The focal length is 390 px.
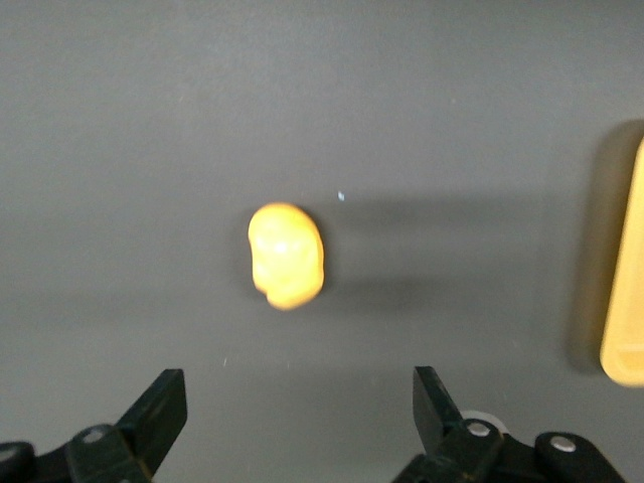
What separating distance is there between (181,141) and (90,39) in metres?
0.108

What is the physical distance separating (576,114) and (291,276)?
0.292 meters

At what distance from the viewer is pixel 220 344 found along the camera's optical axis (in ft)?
1.349

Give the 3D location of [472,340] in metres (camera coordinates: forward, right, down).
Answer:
(0.411, 0.156, 0.100)

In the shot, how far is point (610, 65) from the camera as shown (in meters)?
0.334

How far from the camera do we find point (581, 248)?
380 mm

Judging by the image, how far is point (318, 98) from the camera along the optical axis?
341mm

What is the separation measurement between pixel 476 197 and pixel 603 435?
1.076 feet

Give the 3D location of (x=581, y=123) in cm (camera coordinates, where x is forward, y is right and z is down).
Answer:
(34.7, 23.0, -11.0)

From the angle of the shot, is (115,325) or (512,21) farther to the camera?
(115,325)

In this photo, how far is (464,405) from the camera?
43.4 centimetres

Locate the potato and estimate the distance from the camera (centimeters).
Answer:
(287,256), 33.3 centimeters

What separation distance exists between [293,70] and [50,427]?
0.469m

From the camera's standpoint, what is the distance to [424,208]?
1.214ft

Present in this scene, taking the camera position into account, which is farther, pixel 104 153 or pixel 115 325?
pixel 115 325

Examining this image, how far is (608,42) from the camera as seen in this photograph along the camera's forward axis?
1.079ft

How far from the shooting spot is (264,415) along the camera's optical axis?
43.7 cm

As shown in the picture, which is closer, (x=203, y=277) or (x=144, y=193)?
(x=144, y=193)
